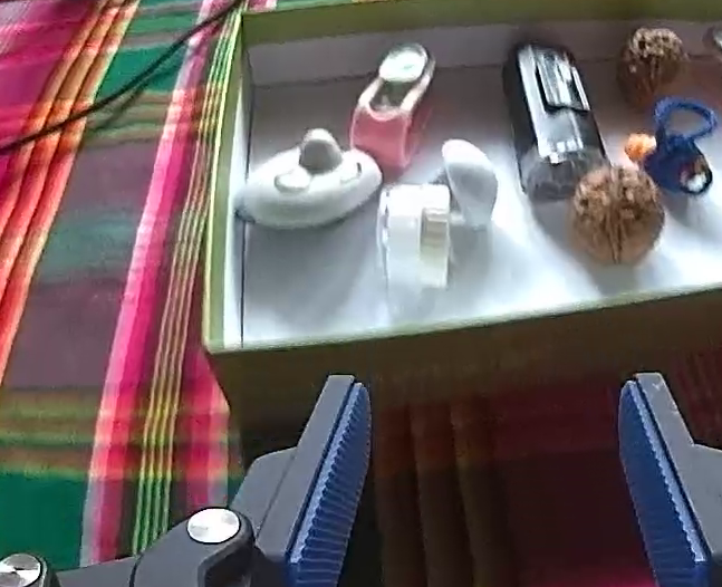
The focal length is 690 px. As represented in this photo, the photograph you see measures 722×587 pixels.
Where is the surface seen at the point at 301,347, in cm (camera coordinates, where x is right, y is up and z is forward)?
(-1.3, -1.2, 14.8)

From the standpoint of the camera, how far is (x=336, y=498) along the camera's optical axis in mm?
98

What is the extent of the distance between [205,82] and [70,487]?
0.558 feet

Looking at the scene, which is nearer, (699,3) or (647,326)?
(647,326)

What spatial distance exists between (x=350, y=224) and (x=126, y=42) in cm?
16.5

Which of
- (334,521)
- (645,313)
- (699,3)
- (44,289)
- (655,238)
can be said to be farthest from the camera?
(699,3)

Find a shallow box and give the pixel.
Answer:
(227, 174)

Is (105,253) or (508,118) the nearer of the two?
(105,253)

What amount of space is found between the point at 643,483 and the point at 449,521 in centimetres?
6.8

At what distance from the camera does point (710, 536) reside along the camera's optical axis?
0.073 m

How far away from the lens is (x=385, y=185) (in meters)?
0.222

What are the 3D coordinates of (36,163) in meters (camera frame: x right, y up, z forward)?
(-0.129, 0.046, 0.246)

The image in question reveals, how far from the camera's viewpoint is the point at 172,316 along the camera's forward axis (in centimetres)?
19.9

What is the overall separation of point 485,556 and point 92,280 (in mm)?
143

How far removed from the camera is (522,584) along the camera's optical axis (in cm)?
14.5

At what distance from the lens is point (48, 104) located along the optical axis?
0.268 meters

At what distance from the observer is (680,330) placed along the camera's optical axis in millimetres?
157

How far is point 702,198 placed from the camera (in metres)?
0.210
